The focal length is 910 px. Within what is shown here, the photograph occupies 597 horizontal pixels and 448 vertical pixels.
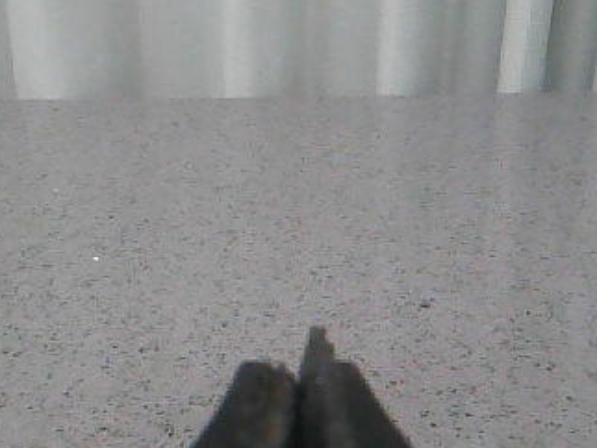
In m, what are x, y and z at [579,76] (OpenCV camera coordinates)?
(0.249, -0.131, 0.808)

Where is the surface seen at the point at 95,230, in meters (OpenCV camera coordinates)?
(-0.125, 0.004, 0.560)

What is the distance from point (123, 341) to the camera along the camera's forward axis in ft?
1.481

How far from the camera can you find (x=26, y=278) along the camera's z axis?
19.97 inches

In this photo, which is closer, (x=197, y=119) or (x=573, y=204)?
(x=573, y=204)

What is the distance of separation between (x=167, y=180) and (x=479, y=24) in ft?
1.060

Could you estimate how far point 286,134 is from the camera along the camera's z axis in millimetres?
703

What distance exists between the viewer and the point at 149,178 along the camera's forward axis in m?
0.628

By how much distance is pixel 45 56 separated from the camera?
751mm

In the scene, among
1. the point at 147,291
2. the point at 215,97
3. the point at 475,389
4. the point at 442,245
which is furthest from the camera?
the point at 215,97

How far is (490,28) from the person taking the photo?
78.1 centimetres

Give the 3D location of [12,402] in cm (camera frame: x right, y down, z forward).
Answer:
(-12.8, 8.0, 40.8)

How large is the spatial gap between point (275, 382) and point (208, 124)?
624 millimetres

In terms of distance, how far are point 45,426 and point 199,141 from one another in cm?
33.5

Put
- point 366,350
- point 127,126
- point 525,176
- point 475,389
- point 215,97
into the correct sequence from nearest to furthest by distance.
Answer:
1. point 475,389
2. point 366,350
3. point 525,176
4. point 127,126
5. point 215,97

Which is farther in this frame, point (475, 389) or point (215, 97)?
point (215, 97)

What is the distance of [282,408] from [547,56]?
0.746 metres

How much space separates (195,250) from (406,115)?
0.274 m

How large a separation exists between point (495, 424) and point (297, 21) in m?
0.465

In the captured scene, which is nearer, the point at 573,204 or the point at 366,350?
the point at 366,350

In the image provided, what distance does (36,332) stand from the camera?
0.458m

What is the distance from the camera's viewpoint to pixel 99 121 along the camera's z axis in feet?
2.385

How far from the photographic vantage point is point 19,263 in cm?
52.2
